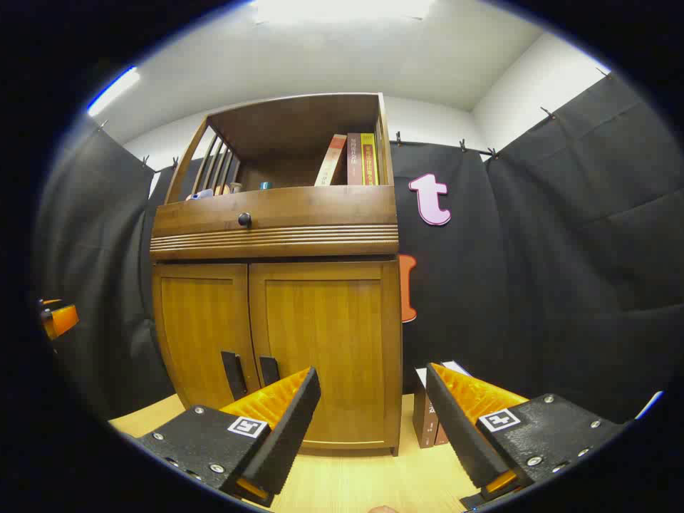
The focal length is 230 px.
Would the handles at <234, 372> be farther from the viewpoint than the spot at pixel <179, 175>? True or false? False
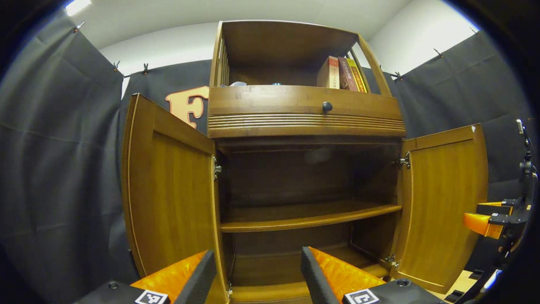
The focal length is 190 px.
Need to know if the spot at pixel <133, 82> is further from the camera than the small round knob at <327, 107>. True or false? True
